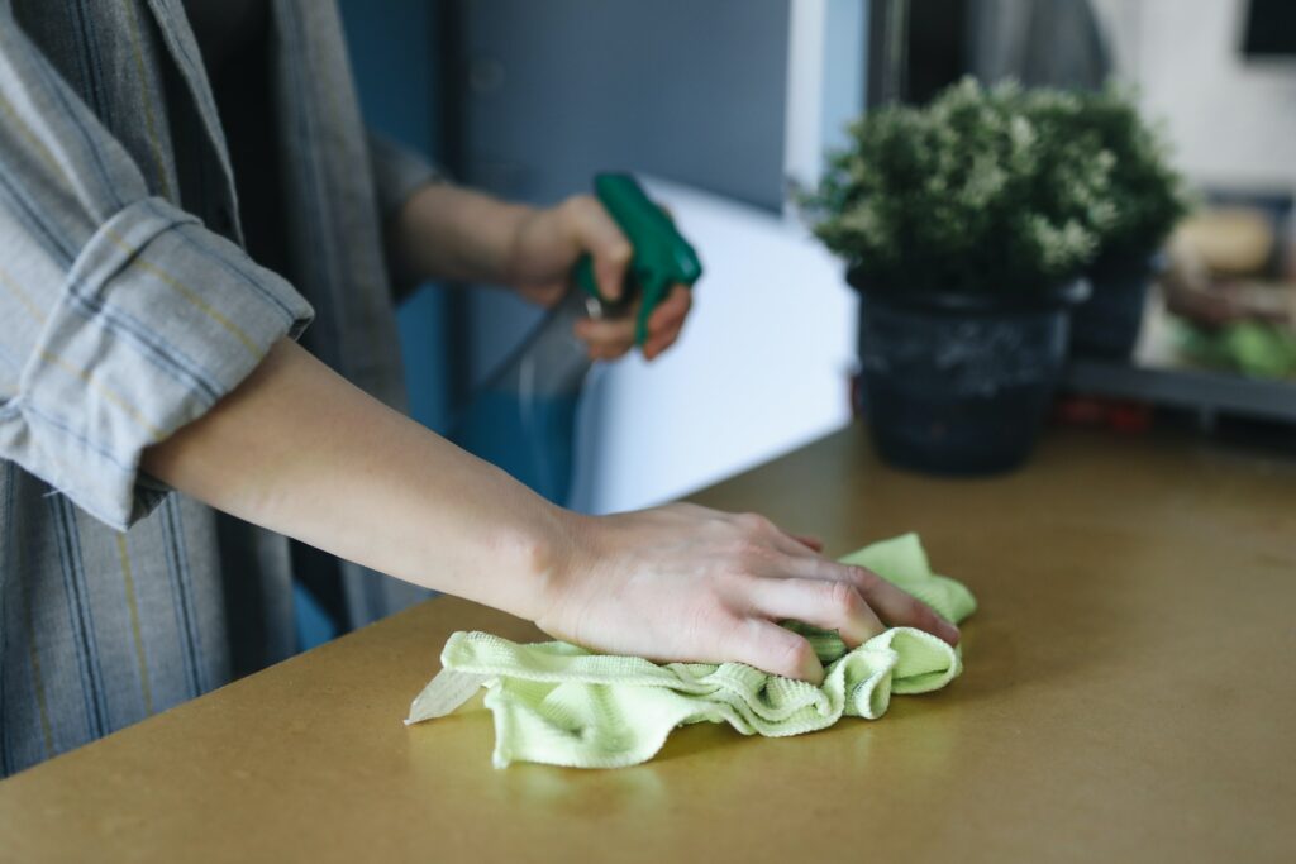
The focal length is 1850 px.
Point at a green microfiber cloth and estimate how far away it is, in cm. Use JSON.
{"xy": [686, 693], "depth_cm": 81.9}
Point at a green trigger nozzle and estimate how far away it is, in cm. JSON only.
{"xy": [648, 251], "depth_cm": 109.2}
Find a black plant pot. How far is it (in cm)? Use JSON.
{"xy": [961, 375], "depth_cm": 109.9}
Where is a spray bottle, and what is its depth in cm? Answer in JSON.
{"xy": [561, 358], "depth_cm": 121.4}
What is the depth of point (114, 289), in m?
0.76
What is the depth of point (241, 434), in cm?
78.4
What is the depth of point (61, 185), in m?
0.77
